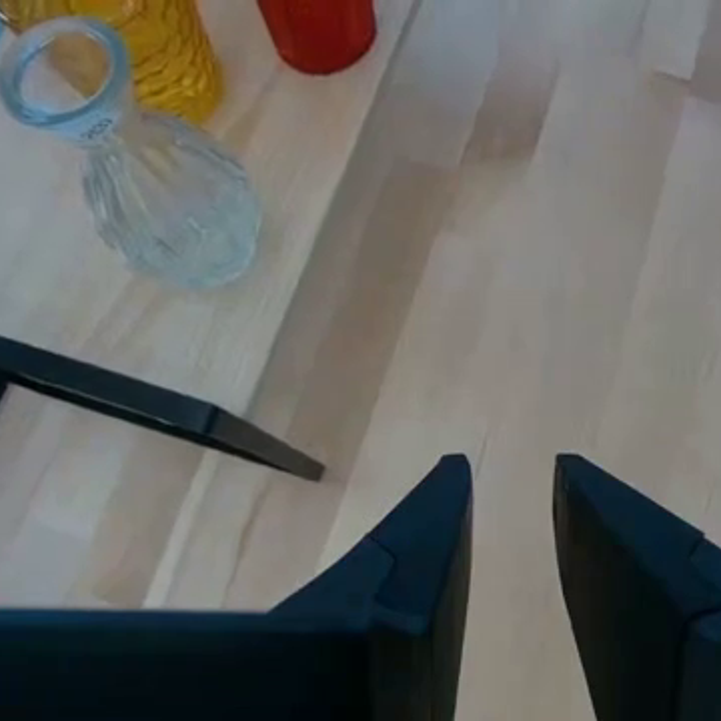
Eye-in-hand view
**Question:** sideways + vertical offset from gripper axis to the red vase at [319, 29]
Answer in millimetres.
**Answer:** 68 left / 99 up

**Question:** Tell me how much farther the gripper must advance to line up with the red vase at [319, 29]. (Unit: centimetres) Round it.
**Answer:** 22

